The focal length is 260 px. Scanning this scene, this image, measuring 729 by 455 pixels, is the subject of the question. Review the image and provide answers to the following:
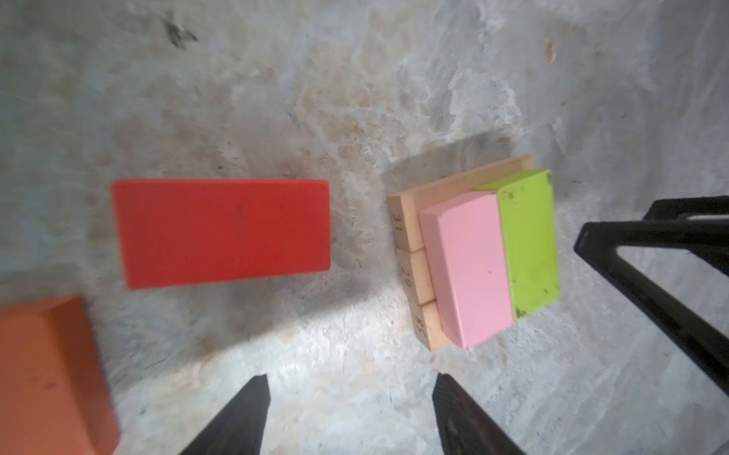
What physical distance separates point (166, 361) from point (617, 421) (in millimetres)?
336

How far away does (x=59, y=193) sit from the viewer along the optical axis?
8.6 centimetres

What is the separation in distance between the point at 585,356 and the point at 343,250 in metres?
0.204

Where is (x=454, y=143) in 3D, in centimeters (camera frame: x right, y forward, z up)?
(5.1, 12.6, 4.5)

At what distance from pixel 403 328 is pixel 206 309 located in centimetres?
9.4

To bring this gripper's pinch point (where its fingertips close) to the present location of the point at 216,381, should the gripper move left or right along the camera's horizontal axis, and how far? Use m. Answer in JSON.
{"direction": "left", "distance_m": 0.058}

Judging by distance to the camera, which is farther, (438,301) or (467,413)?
(438,301)

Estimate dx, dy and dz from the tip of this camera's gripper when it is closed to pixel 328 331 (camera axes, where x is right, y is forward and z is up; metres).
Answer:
(-0.010, 0.029, 0.011)

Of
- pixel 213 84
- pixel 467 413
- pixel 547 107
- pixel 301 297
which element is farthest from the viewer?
pixel 547 107

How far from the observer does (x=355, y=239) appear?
11.9 cm

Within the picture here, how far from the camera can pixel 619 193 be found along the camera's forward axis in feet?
0.550

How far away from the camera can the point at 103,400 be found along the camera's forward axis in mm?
97

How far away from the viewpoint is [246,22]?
9.3 centimetres

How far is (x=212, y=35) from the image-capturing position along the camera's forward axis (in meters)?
0.091

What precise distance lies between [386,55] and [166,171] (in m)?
0.098

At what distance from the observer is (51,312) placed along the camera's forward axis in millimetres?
82

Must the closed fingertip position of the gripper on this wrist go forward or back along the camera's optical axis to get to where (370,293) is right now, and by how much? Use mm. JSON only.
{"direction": "forward", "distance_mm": 32}

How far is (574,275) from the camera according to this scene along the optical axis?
0.169 metres

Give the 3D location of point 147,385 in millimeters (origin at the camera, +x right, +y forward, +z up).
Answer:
(-84, 104, -55)

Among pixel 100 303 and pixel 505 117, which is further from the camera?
pixel 505 117

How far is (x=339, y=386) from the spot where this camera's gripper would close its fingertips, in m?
0.041

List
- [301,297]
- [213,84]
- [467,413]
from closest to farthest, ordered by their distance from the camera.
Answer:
[467,413]
[213,84]
[301,297]

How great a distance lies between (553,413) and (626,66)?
219mm

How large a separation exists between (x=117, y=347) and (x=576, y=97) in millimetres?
250

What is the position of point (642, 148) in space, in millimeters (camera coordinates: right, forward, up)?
(190, 167, 57)

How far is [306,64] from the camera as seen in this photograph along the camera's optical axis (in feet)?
0.332
